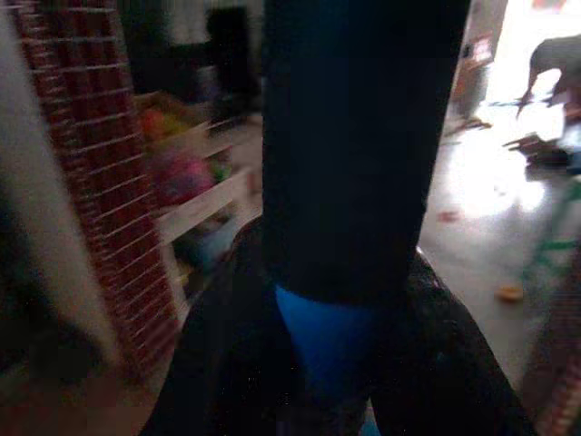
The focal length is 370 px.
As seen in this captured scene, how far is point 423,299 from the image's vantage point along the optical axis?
2.50 inches

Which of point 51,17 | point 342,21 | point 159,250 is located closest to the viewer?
point 342,21

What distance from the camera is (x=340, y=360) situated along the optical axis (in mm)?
64

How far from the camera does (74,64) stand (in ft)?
2.240

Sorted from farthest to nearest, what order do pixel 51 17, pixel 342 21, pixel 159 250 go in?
pixel 159 250 > pixel 51 17 > pixel 342 21

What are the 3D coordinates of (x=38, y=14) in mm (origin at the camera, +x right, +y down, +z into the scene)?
(-424, -337, 619)

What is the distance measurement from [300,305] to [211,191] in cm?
111.2

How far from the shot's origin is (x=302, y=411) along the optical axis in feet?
0.227

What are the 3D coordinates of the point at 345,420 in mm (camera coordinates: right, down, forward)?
(11, 41, 73)

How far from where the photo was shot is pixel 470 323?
0.213 ft

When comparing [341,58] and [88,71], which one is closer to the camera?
[341,58]

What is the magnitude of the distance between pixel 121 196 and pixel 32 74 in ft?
0.919

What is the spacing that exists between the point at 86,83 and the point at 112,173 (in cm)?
18.7

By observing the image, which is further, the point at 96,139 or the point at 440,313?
the point at 96,139

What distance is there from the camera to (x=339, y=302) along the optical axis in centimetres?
6.0

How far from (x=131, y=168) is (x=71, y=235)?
0.769 ft

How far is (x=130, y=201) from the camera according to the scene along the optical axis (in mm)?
846

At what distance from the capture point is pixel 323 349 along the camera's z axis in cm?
6.3

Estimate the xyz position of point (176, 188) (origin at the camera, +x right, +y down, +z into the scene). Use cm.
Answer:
(-33.2, -7.6, 106.4)

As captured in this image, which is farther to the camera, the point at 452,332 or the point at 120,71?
the point at 120,71

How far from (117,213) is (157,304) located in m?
0.289

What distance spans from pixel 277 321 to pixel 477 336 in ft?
0.114

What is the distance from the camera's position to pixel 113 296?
87.3 centimetres
